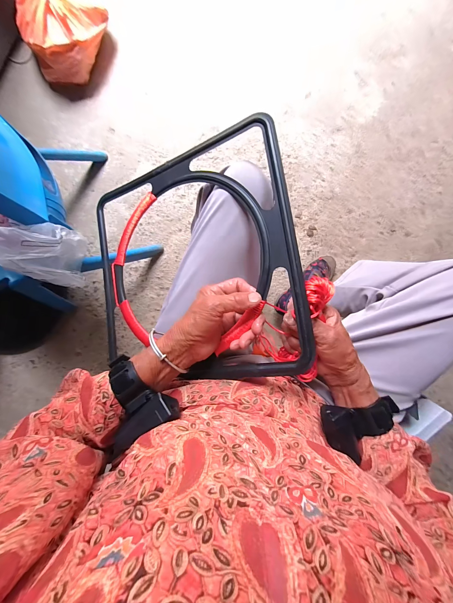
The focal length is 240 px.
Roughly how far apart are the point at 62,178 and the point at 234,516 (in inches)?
38.35

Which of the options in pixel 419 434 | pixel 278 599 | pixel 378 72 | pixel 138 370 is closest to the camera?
pixel 278 599

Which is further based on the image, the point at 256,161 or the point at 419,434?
the point at 256,161

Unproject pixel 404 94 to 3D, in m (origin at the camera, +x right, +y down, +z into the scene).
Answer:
(0.561, -0.655, 0.749)

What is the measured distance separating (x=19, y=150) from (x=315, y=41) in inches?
36.33

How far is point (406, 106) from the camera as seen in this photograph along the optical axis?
75.7 centimetres

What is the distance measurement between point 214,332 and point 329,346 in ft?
0.469

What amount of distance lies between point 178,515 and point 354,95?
1.062m

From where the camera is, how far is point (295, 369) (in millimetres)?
273

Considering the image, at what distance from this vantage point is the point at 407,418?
0.496 meters

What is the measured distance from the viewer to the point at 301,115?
0.756 m

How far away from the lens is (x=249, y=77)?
0.789 metres

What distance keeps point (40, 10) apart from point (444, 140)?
47.69 inches

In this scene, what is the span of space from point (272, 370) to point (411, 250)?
777 millimetres

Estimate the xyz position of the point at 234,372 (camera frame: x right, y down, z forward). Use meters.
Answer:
(0.010, 0.096, 0.319)

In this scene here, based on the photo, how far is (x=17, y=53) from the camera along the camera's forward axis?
0.742m

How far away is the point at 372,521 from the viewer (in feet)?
0.557

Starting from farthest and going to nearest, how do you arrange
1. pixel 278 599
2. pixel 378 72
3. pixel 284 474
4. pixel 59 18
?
1. pixel 378 72
2. pixel 59 18
3. pixel 284 474
4. pixel 278 599

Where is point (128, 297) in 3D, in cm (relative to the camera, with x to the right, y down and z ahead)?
(-32.1, -1.4, 77.7)

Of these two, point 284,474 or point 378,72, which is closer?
point 284,474

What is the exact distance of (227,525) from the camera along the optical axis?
0.152 metres

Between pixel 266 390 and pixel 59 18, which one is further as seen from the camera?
pixel 59 18

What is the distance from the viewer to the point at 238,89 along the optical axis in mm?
792
